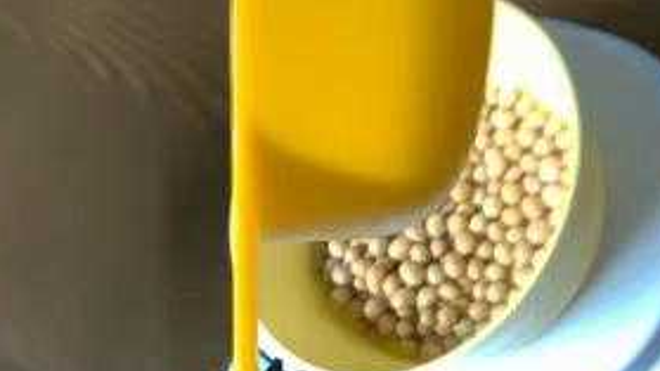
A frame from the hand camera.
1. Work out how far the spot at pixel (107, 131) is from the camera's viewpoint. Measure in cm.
Looks like 50.3 cm.
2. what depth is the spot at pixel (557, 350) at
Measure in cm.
The camera is 22.7 cm from the spot at pixel (557, 350).
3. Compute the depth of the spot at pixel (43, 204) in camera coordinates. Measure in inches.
20.7 in.
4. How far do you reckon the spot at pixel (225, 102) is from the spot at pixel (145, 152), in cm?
roughly 7.0 cm
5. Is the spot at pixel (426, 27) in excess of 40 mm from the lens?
Yes.
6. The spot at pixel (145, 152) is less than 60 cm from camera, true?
Yes.
